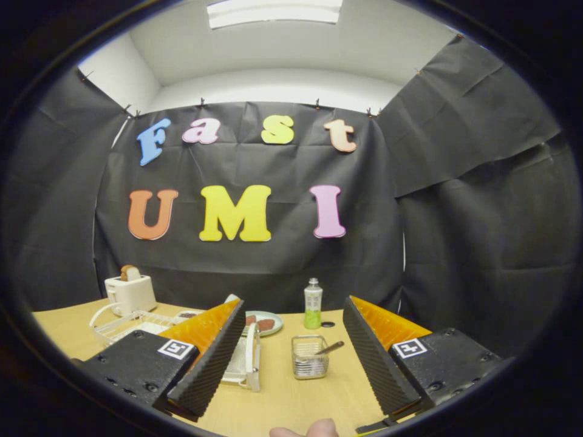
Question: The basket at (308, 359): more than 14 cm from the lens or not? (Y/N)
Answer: Y

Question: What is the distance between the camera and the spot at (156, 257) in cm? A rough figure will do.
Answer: 78

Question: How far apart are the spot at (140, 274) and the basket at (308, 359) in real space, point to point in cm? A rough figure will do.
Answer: 93

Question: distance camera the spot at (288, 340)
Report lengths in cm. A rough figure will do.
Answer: 47

